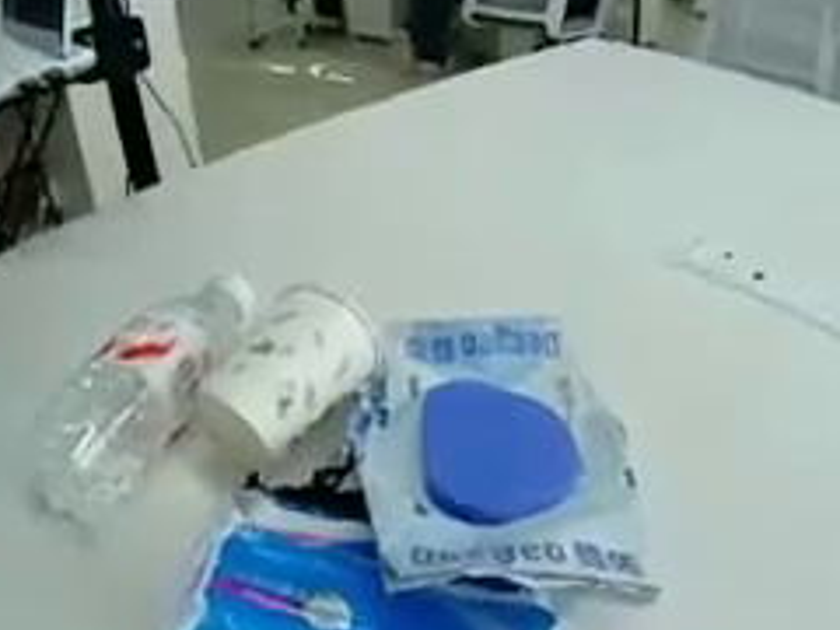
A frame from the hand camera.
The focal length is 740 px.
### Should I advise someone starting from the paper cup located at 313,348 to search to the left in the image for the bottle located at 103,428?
yes

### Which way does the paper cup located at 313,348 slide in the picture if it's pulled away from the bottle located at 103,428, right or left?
right

